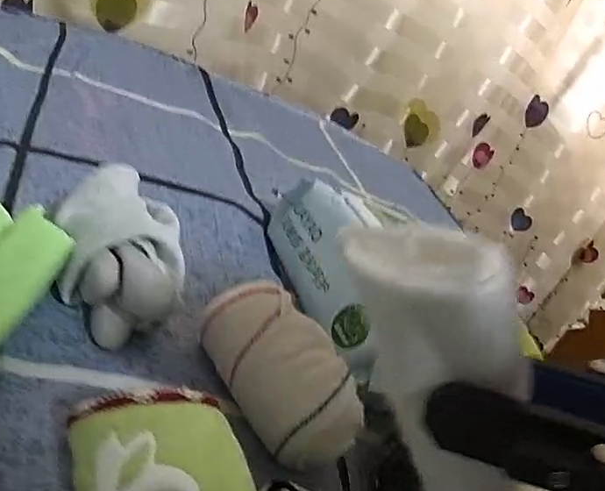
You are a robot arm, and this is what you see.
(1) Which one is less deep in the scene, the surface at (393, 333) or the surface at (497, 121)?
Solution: The surface at (393, 333)
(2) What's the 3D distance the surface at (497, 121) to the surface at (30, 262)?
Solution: 85 centimeters
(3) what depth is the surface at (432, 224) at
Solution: 62 centimeters
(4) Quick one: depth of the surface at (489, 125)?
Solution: 87 centimeters
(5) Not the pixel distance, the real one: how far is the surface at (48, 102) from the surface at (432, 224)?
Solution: 43 centimeters
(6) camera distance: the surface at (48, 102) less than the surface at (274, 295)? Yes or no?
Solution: No
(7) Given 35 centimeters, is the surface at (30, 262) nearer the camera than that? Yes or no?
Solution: Yes
